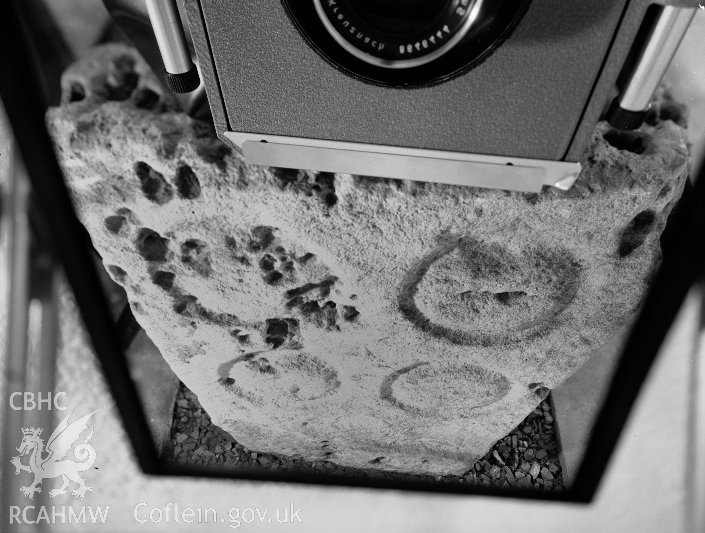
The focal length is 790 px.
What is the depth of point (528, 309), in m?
0.344
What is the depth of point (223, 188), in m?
0.303
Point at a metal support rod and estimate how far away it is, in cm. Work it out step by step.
Position in the image: (649, 66)
Edges: (618, 128), (680, 8)
Size in pixels = √((680 − 618)² + (128 − 8)²) = 135 px
Actual size ≈ 4.3 cm
Distance = focal length × actual size / size in pixels = 790 × 4.3 / 135 = 25.2 cm
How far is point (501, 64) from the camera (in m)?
0.248
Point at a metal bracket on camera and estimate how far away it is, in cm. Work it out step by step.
Position in the image: (406, 162)
Edges: (223, 134), (575, 179)
Size in pixels = √((575 − 223)² + (179 − 134)²) = 355 px
Actual size ≈ 12.6 cm
Distance = focal length × actual size / size in pixels = 790 × 12.6 / 355 = 28.0 cm
